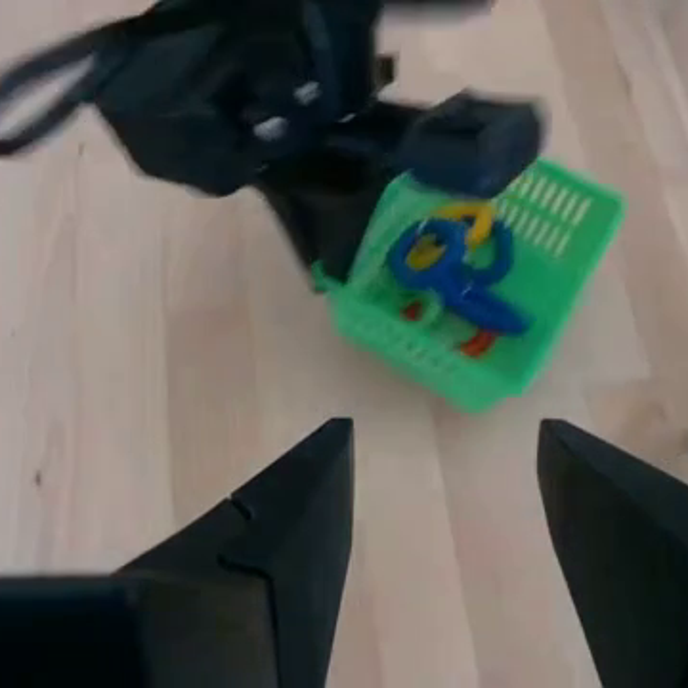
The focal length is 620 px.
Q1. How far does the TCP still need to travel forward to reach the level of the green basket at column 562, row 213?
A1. I'd say 25.0 cm.

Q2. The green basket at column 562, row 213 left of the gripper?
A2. no

